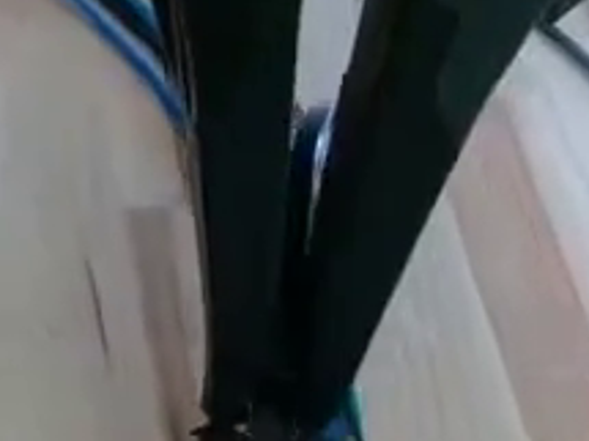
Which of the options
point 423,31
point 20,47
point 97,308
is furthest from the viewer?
point 20,47

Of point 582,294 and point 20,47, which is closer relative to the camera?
point 20,47

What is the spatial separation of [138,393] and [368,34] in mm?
103

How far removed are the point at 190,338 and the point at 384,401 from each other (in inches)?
1.81

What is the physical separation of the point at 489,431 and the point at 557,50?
5.09 inches

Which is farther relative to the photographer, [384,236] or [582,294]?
[582,294]

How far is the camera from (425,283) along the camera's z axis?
21.9cm

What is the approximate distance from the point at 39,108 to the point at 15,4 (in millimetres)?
31

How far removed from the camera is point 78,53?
8.46 inches

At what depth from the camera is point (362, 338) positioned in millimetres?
100

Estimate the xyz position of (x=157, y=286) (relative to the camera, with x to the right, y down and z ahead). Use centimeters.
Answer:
(-3.0, 1.4, 19.1)

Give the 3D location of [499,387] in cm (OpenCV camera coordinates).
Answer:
(4.7, 4.0, 21.1)

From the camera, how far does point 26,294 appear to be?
17.8 centimetres

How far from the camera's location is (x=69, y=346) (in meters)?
0.176

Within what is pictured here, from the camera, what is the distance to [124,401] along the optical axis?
17.5cm

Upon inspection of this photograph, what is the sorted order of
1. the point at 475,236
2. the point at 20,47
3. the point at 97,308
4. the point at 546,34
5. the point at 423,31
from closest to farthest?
the point at 423,31 → the point at 97,308 → the point at 20,47 → the point at 475,236 → the point at 546,34

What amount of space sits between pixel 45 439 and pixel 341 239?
3.74 inches

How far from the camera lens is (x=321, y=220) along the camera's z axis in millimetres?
99

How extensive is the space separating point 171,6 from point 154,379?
99 mm

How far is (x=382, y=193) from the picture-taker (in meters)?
0.097

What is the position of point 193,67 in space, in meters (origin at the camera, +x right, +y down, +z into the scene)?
(-0.011, -0.016, 0.093)

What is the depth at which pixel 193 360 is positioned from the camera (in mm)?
185

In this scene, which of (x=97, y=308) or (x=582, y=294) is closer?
(x=97, y=308)
